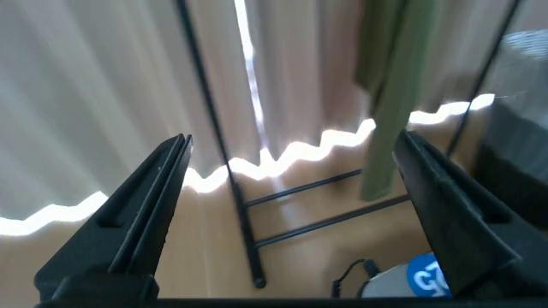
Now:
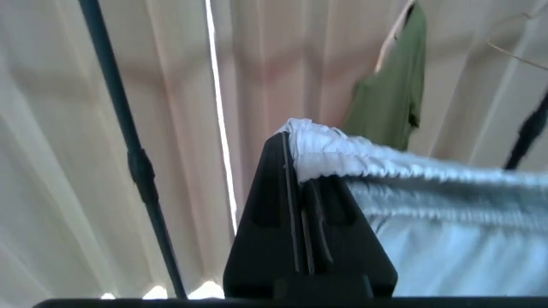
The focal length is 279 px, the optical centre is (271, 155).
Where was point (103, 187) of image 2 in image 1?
[111, 42]
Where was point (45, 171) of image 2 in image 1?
[47, 24]
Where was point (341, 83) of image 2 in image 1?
out of view
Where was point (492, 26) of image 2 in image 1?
out of view
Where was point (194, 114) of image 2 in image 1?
out of view
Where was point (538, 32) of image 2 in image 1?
out of view
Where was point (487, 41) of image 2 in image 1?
out of view
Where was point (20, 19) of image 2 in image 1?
out of view
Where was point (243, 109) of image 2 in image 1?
out of view
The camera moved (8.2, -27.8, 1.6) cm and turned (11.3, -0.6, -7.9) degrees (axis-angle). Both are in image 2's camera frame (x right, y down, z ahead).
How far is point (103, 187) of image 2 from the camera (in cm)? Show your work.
In image 1: (111, 42)
Lens distortion: small
Without the rotation = (111, 42) rotated by (-11.3, 0.6, 7.9) degrees = (137, 83)
Disparity in y = 83 − 187 = -104 px
Pixels from centre = 83 − 155 = -72 px
Depth = (focal length × move down − pixels from centre × move ahead) / disparity = (279 × (-27.8) − (-72) × 1.6) / (-104) = (-7756.2 − (-115.2)) / (-104) = -7641 / (-104) = 73.5 cm
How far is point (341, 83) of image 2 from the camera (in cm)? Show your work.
In image 1: out of view, so can't triangulate
Depth ≈ 67.2 cm
